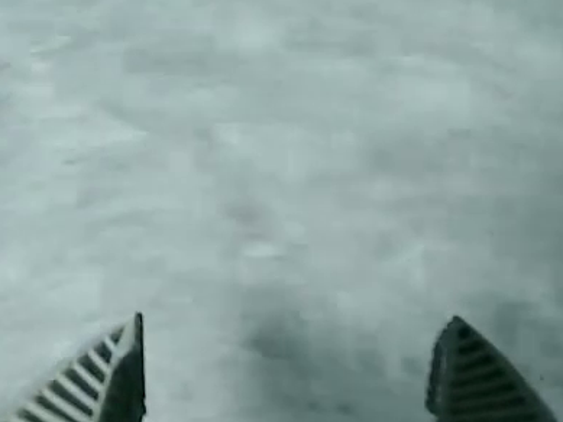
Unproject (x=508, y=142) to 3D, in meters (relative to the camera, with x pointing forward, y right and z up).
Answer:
(0.149, 0.049, 0.015)

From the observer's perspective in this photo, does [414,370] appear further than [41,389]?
Yes

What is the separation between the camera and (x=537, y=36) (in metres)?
0.150

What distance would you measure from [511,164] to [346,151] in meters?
0.035

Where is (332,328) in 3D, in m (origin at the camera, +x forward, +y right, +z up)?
(0.150, 0.011, -0.027)

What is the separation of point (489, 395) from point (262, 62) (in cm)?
8.5

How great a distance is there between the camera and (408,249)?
0.488 feet

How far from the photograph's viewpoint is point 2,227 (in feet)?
0.504

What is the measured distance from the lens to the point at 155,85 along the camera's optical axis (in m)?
0.149

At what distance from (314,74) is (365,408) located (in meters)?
0.076

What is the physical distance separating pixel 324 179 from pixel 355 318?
3.2cm

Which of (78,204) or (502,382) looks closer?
(502,382)

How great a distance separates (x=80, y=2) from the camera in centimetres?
15.9

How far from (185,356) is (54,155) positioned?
58mm

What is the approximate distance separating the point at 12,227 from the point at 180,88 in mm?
53

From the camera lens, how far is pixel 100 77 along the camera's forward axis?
15.6 cm

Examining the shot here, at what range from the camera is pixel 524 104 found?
14.9 centimetres

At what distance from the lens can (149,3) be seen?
15.5 cm

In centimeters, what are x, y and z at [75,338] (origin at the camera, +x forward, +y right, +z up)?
(15.1, -4.9, -3.0)

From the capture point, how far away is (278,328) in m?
0.149

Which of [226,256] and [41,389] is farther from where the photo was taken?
[226,256]
